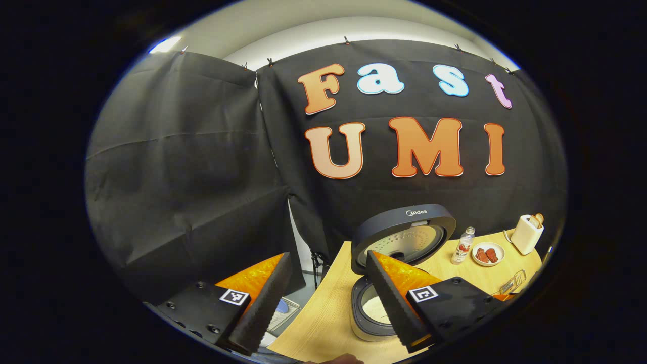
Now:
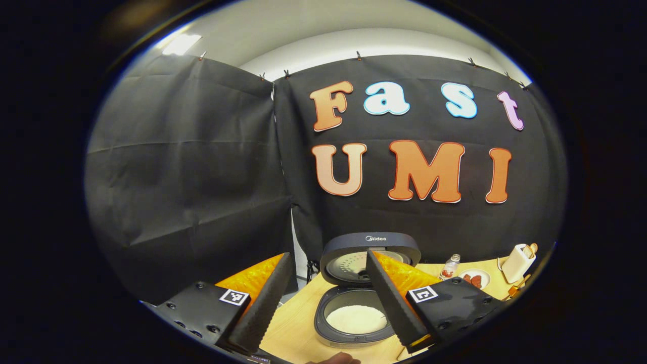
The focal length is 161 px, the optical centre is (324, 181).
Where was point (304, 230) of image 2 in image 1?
[304, 220]
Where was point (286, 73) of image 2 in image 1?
[269, 61]
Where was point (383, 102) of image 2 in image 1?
[377, 82]
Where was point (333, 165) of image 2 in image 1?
[330, 147]
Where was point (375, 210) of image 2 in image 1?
[379, 190]
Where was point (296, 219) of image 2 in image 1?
[295, 210]
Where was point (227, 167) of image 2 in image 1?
[216, 160]
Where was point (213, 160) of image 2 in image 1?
[200, 154]
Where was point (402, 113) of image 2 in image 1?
[397, 92]
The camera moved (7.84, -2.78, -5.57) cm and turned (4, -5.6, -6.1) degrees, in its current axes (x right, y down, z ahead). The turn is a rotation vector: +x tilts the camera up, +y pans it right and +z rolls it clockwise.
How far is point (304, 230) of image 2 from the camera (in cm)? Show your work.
Match in image 1: (304, 220)
Lens distortion: too large to triangulate
Depth ≈ 109.4 cm
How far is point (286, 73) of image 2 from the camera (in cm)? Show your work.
Match in image 1: (269, 61)
Lens distortion: too large to triangulate
Depth ≈ 97.3 cm
